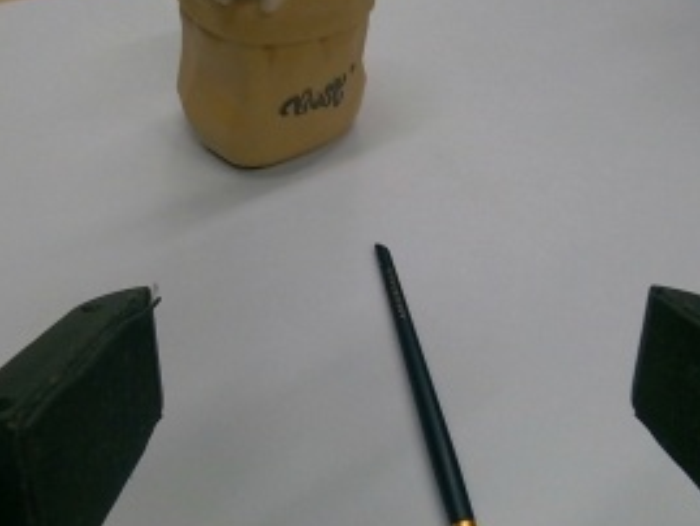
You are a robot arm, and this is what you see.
**Answer this for the image: point column 139, row 420 closer to the camera than the tan sack-shaped holder @ column 269, row 69?**
yes

**closer one? point column 193, row 115 / point column 698, row 118**
point column 193, row 115

**How much distance separates the camera from point column 269, row 167? (Unit: centimetres) Digits only.**
25.1

**Compute the depth of point column 94, row 149 in camera coordinates. (Unit: centimetres) Digits only.**
24.7

